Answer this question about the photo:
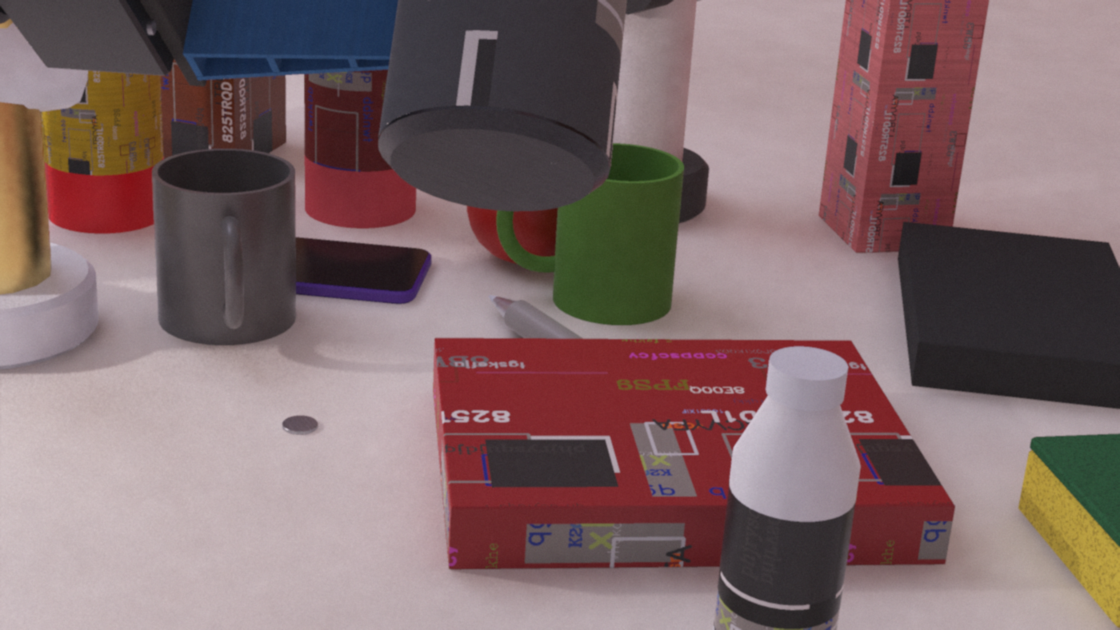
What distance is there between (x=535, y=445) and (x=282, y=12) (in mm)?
314

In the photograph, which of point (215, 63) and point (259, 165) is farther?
point (259, 165)

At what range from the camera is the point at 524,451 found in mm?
794

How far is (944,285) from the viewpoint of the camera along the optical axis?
3.361 feet

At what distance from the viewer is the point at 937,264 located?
105.7cm

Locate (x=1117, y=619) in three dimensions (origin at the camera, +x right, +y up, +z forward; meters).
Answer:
(0.243, -0.133, 0.741)

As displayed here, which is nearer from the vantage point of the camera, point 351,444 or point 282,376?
point 351,444

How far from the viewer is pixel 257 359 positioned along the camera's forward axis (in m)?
0.942

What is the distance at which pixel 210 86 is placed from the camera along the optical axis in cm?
119.6

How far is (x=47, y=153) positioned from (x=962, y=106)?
1.952ft

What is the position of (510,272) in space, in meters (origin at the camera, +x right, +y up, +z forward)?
(-0.032, 0.027, 1.078)

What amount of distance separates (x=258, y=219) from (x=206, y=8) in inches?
15.72

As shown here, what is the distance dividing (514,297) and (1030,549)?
36.8 cm

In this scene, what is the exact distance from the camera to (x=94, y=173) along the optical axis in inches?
42.57

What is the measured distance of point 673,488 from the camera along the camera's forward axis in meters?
0.769

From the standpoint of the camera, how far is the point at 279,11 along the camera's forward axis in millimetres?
539

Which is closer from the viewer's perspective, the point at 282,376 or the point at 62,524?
the point at 62,524
